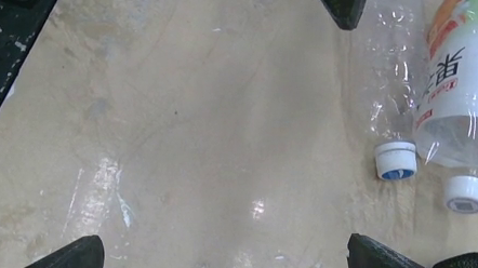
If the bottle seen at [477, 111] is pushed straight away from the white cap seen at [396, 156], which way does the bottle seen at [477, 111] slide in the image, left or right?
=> right
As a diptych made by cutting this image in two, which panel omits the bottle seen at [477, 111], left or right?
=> left
